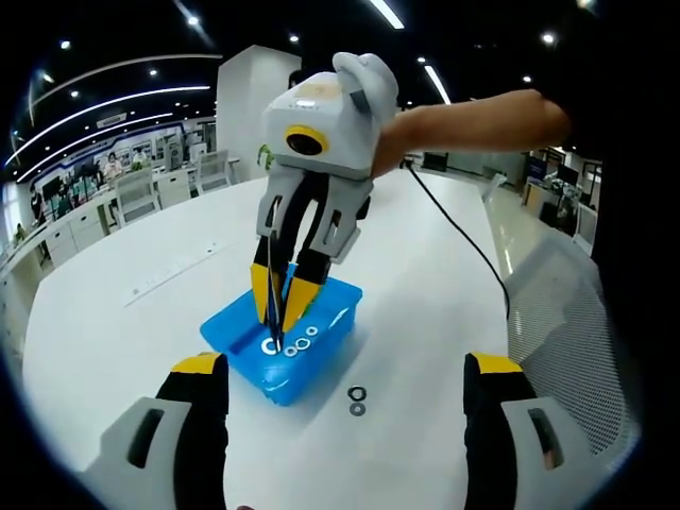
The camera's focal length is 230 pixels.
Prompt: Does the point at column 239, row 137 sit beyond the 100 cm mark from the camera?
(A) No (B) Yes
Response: B

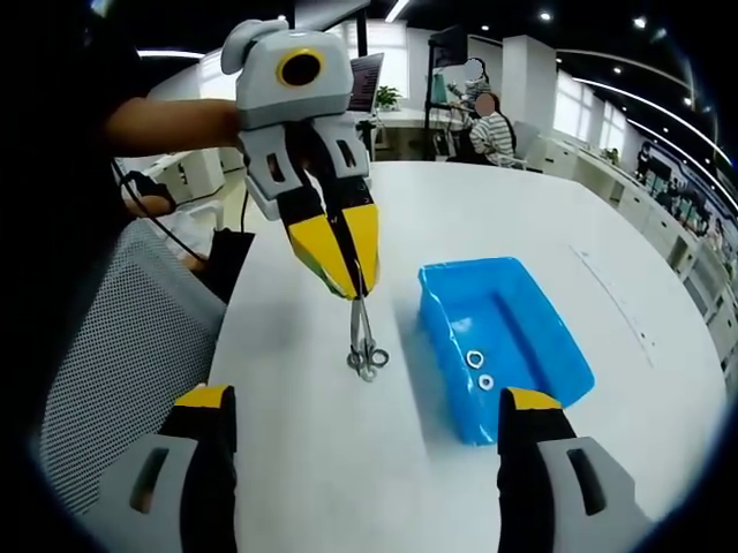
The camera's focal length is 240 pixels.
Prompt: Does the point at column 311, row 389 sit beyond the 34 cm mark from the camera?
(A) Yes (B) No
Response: B

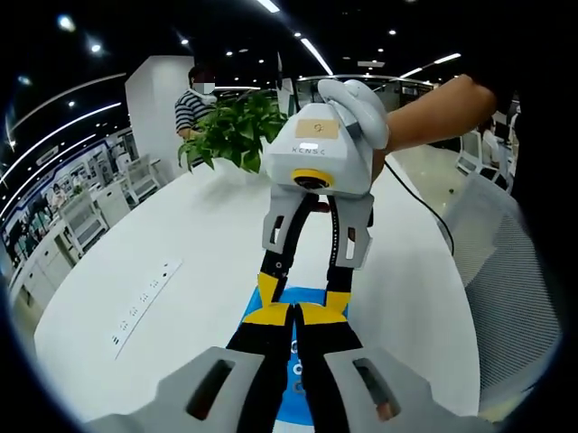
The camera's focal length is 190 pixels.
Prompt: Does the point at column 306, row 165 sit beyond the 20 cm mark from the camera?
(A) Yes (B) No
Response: B

